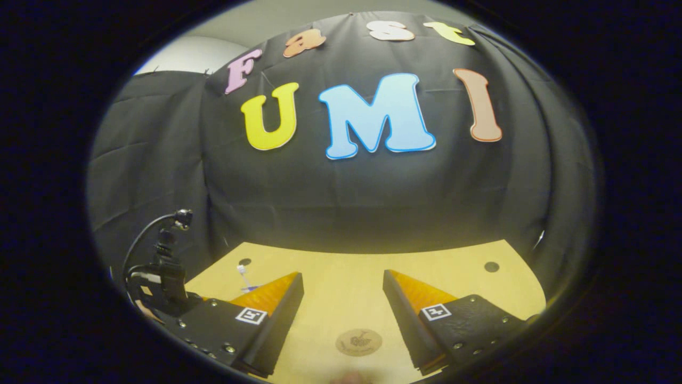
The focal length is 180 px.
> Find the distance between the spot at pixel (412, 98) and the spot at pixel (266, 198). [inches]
approx. 28.3 inches
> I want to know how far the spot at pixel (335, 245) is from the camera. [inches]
approx. 25.9 inches
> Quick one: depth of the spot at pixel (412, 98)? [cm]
approx. 42.0 centimetres
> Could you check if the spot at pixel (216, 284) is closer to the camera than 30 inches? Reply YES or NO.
YES
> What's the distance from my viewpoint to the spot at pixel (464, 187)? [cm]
approx. 43.8 centimetres
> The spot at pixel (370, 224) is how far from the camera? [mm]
approx. 583 millimetres
